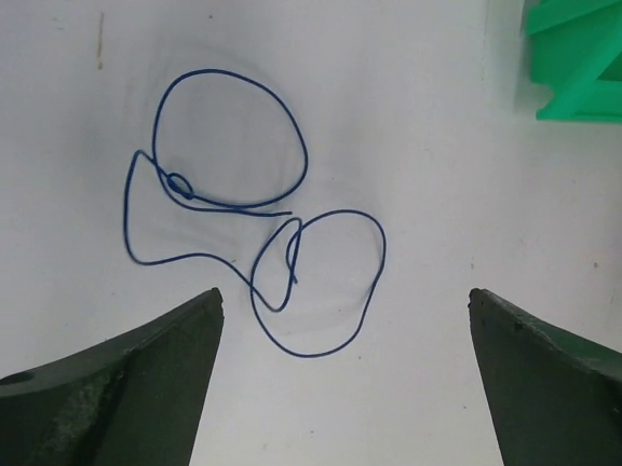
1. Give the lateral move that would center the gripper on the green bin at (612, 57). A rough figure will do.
13 cm to the right.
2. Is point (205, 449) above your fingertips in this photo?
No.
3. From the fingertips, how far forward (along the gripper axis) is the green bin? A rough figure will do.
12 cm.
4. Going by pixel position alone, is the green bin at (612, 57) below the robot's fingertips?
No.
